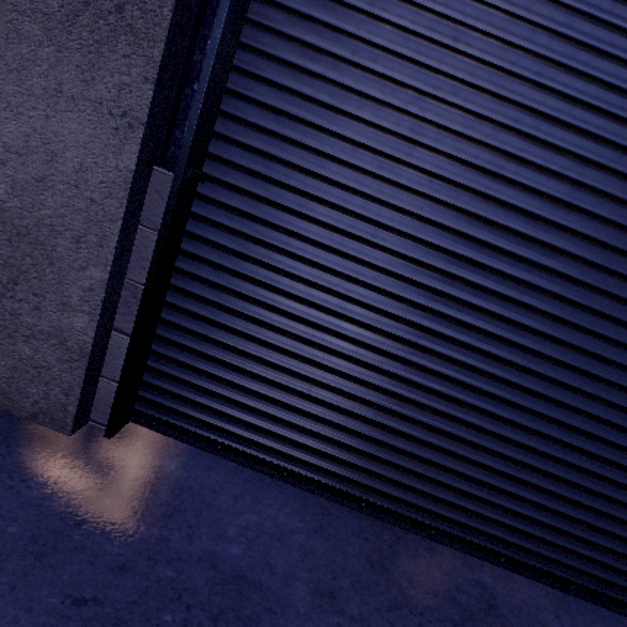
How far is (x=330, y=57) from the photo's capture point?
2.42m

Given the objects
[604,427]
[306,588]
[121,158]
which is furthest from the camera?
[604,427]

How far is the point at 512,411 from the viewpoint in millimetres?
2661

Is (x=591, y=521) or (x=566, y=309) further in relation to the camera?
(x=591, y=521)

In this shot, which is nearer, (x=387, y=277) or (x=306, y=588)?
(x=306, y=588)

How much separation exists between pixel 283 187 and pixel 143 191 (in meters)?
0.70

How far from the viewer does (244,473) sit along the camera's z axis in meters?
2.77

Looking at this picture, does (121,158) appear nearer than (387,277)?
Yes

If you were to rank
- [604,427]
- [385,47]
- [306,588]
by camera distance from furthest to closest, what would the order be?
[604,427]
[385,47]
[306,588]

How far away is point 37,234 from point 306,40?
1600 mm

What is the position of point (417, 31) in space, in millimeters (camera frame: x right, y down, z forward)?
(481, -1294, 2379)

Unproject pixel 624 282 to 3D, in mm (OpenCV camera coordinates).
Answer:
(1607, -144, 2498)

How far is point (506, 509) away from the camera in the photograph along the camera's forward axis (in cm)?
277

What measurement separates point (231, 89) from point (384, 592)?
265cm

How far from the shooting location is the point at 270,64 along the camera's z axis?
2448 millimetres

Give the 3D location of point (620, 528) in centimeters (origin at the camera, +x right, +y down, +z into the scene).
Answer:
(186, 131, 274)

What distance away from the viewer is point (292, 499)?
106 inches

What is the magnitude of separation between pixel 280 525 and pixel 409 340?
125cm

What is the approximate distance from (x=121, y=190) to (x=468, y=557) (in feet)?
9.45

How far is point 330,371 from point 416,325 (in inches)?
21.6

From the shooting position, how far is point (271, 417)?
9.11 feet

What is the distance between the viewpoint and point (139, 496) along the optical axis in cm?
223

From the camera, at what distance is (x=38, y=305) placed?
2.36 m
